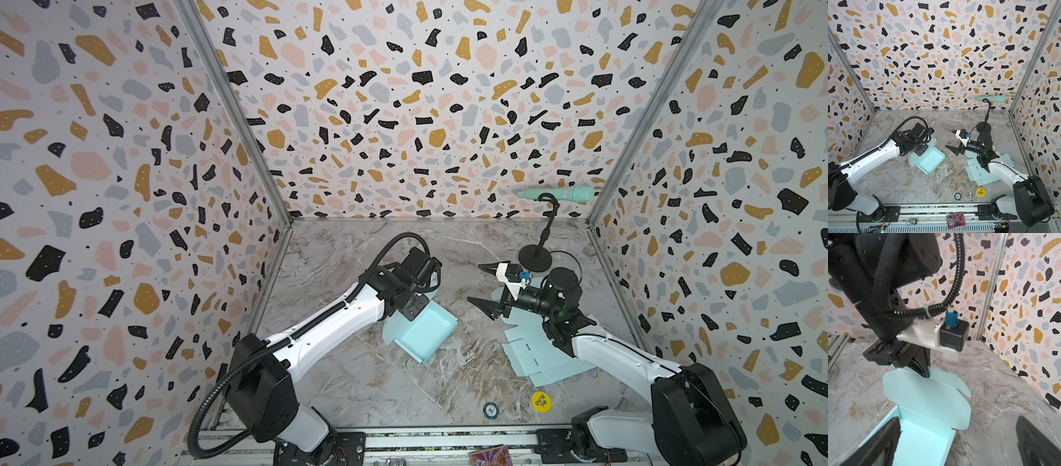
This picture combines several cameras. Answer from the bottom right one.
Aim at the box at <923, 444> image vertical direction: down
remaining stroke from the fingertips to the box at <923, 444> (centimeters): 11.3
the box at <923, 444> offset left or right of the gripper (centimeters; positive means left): 7.5
